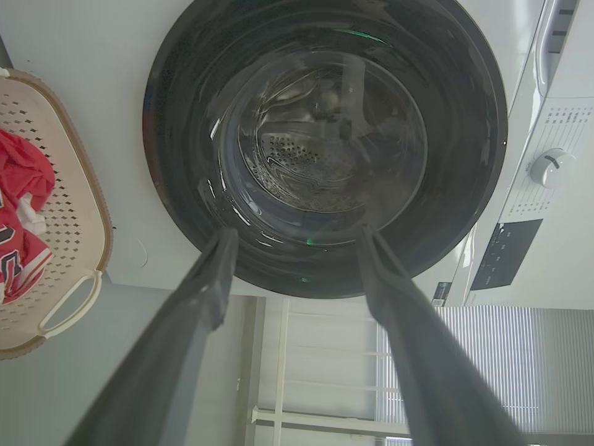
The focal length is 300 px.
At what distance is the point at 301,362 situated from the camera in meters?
1.898

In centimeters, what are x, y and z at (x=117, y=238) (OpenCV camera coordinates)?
(-34.6, 3.1, 59.2)

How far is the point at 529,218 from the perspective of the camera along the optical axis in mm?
481

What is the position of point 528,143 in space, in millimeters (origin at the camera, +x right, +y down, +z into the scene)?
(325, -112, 404)

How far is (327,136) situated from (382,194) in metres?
0.127

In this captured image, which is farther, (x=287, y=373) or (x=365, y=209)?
(x=287, y=373)

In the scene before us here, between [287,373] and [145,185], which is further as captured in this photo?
[287,373]

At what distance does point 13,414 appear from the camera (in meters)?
0.488

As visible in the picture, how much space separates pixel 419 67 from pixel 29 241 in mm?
575

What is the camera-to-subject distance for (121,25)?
37.9 centimetres

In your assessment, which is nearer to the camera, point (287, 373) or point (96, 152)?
point (96, 152)

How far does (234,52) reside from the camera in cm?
36.8

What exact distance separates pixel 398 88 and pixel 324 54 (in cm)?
10.7

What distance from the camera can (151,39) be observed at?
38.4 cm

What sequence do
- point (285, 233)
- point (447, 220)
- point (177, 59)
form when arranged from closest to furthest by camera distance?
point (177, 59)
point (447, 220)
point (285, 233)

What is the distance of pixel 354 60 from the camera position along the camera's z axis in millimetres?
383

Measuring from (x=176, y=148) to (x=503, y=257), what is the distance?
0.575m

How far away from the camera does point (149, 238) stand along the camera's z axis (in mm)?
579

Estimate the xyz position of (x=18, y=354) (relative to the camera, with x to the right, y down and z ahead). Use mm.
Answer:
(-315, 148, 341)

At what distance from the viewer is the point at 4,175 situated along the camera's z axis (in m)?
0.362

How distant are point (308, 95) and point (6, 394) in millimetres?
665

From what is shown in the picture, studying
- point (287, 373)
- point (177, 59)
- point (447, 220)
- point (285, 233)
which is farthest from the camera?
point (287, 373)

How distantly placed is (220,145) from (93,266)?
269 millimetres
